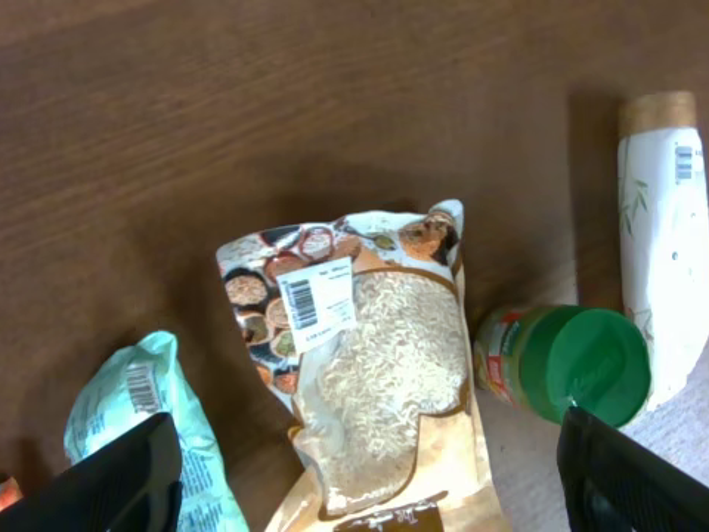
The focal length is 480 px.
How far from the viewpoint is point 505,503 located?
31.8 cm

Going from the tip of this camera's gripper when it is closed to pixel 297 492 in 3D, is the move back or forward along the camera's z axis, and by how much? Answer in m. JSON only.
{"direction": "forward", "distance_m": 0.155}

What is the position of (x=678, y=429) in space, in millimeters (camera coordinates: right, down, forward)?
(249, 125, 354)

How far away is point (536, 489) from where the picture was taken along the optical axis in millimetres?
323

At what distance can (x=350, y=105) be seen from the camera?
305 millimetres

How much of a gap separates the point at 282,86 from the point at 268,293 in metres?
0.137

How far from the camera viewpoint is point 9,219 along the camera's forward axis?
0.259 m

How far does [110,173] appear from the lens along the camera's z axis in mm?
271

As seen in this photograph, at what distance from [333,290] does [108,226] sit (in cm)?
13.0

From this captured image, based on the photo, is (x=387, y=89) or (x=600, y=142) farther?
(x=600, y=142)

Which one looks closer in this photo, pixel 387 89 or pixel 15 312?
pixel 15 312

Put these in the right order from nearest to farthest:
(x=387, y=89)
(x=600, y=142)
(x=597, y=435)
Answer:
(x=597, y=435)
(x=387, y=89)
(x=600, y=142)

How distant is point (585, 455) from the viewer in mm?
82

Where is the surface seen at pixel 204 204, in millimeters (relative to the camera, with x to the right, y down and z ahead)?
(-87, -36, 282)

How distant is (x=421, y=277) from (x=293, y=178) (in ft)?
0.323

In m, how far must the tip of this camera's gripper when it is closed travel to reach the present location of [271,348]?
0.147

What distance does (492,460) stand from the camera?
1.040ft

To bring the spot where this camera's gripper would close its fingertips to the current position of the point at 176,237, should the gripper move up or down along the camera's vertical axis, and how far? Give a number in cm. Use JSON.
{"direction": "up", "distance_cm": 5.0}

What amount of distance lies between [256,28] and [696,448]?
1.435 feet

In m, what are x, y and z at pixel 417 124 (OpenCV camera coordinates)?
(0.042, -0.093, 0.315)

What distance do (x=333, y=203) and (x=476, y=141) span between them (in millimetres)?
110

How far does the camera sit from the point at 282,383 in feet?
0.788

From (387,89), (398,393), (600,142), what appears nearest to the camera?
(398,393)

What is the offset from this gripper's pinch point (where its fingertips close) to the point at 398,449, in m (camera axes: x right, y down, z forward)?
(0.022, 0.068, 0.170)

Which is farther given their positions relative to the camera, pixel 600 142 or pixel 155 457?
pixel 600 142

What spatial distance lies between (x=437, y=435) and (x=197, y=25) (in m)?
0.277

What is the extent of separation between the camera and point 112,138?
27.2 cm
